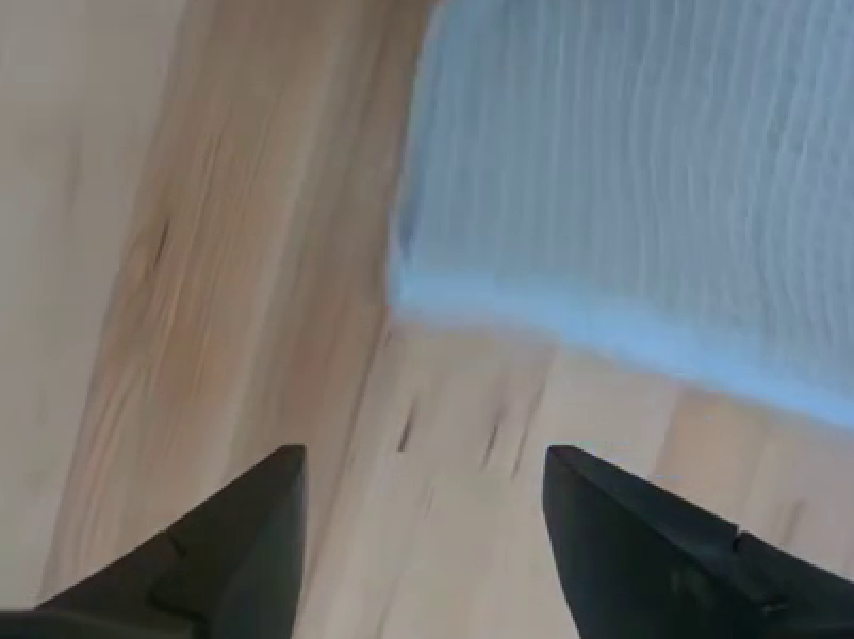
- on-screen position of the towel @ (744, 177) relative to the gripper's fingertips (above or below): above
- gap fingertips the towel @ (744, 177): 0.16 metres
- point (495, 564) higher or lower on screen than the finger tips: lower
